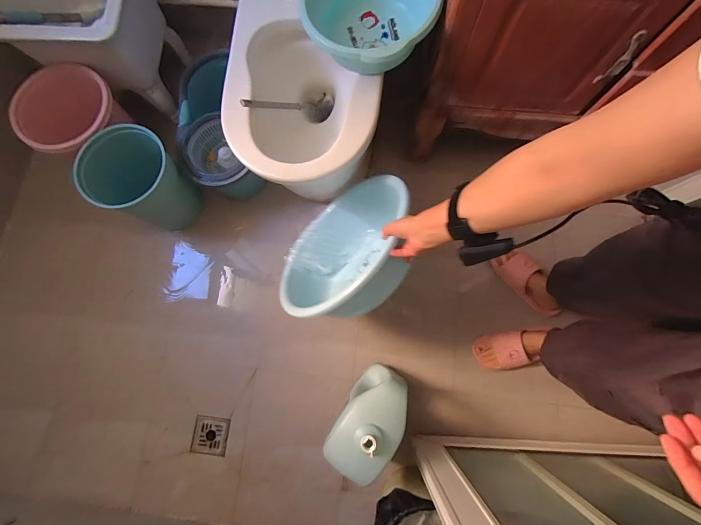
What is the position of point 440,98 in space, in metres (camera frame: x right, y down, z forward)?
(0.227, -0.412, 0.805)

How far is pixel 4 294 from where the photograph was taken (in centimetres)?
101.3

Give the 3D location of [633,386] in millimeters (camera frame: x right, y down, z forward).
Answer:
(466, 205, 527)

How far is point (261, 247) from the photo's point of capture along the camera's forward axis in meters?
1.12

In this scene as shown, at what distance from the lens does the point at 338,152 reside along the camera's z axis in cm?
71.1

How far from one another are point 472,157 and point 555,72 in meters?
0.32

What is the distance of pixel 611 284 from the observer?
2.136 feet

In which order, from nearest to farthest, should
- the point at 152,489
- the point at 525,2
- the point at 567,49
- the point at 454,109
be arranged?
the point at 525,2 → the point at 567,49 → the point at 454,109 → the point at 152,489

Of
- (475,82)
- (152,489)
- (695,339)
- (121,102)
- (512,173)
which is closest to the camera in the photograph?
(512,173)

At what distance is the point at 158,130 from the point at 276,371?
973mm

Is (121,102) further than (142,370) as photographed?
Yes

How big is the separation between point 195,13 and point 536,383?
169.2 cm

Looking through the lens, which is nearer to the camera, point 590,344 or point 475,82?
point 590,344

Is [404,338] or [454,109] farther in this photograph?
[404,338]

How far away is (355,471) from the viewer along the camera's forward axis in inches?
25.01

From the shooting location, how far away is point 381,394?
70.0 cm

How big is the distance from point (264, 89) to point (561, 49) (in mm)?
716

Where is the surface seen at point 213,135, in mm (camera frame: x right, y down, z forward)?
(-433, -402, 1011)

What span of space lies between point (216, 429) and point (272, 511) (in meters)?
0.28

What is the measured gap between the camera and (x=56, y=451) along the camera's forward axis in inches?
39.54

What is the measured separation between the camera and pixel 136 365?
0.96 meters

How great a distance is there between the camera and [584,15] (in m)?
0.58

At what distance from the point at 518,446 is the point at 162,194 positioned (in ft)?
4.15
